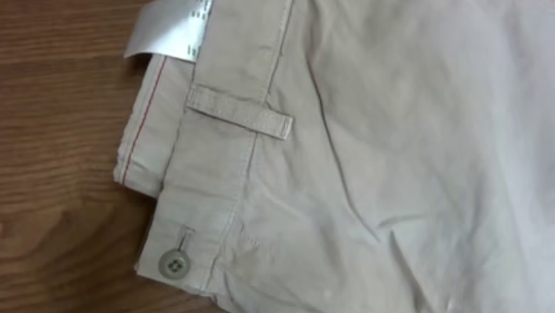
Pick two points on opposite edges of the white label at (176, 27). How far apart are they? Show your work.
Real size ≈ 4.3 cm
Edges: (135, 25), (204, 29)
Size in the image = √((204 - 135)² + (29 - 25)²) = 69 px
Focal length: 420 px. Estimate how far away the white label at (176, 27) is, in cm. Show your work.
Depth = focal length × real size / size in the image = 420 × 4.3 / 69 = 26.2 cm
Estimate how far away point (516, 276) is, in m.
0.267
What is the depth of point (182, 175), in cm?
24.9
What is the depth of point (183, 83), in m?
0.251
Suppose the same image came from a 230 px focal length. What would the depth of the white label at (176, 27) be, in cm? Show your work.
Depth = focal length × real size / size in the image = 230 × 4.3 / 69 = 14.3 cm
